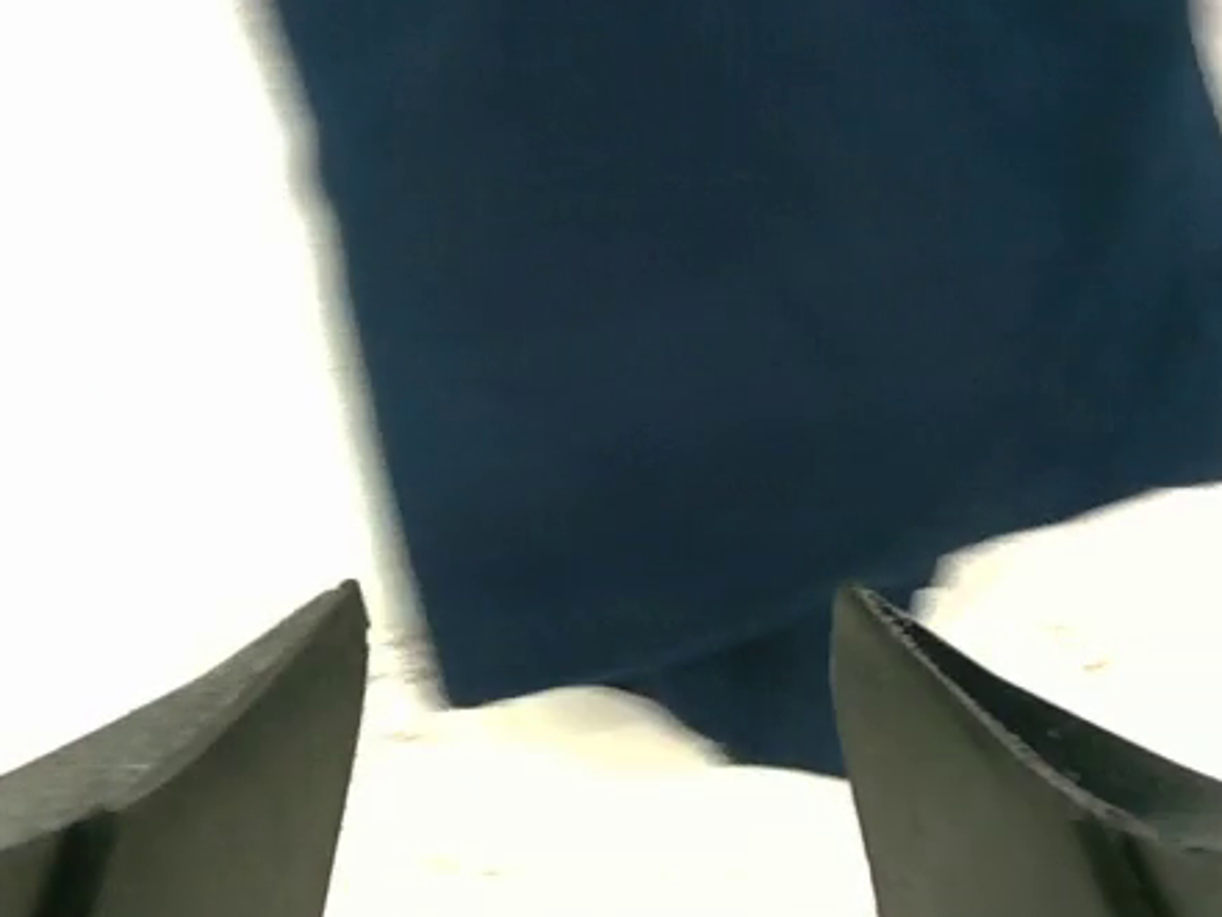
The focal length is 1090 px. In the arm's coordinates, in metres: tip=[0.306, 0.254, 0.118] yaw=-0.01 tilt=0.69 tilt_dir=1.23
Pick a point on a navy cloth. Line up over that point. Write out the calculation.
Navy cloth: pixel (802, 245)
Spot straight below the gripper: (507, 499)
Error right in the image ~ 0.063 m
Error up in the image ~ 0.049 m
Image right, in the arm's axes = (cos(yaw), sin(yaw)) = (cos(-0.01), sin(-0.01)) = (1.000, -0.010)
Image up, in the arm's axes = (-sin(yaw), cos(yaw)) = (0.010, 1.000)
Move = error right * image right + error up * image up = 0.063 * (1.000, -0.010) + 0.049 * (0.010, 1.000) = (0.063, 0.048) m
Goal = tip + move = (0.306, 0.254) + (0.063, 0.048) = (0.369, 0.302) m
Distance to move = sqrt(0.063**2 + 0.048**2) = 0.079 m
Already lined up (within 0.02 m)? 0.079 >= 0.02, so no
